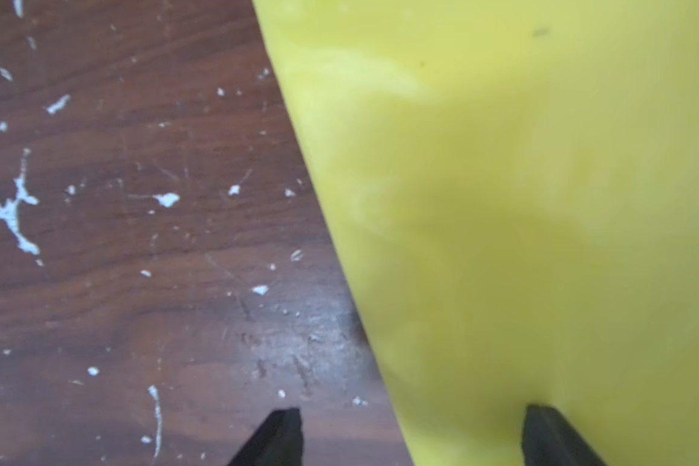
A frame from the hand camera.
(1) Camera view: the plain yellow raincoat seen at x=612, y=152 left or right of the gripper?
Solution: From what I can see, right.
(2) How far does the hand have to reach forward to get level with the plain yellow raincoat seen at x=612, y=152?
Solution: Roughly 19 mm ahead of the tips.
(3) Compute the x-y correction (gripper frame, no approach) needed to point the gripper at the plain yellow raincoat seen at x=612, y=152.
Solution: The gripper should go 42 mm to the right and 58 mm up.
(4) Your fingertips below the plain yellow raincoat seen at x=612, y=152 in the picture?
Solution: Yes.
